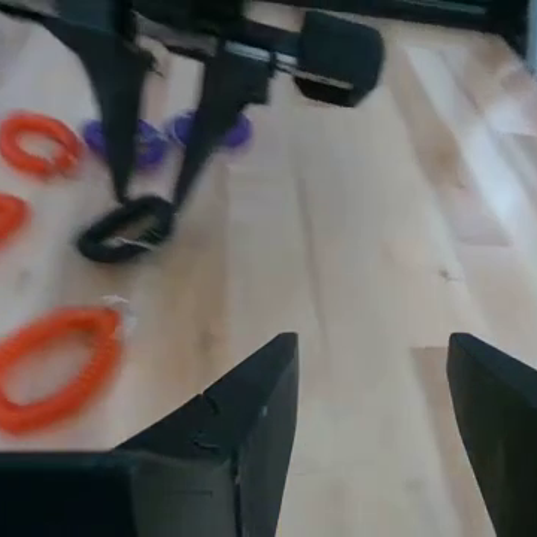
If sunlight bounced off a mirror at the purple keychain @ x=152, y=143 and landed on the orange keychain @ x=23, y=124, which way in the frame would the reflected light travel, left or right? Answer in JSON.
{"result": "left"}
Nudging the purple keychain @ x=152, y=143 sideways with fingers on its right side in the camera's view: toward the gripper or away from the gripper? Answer in JSON.
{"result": "away from the gripper"}
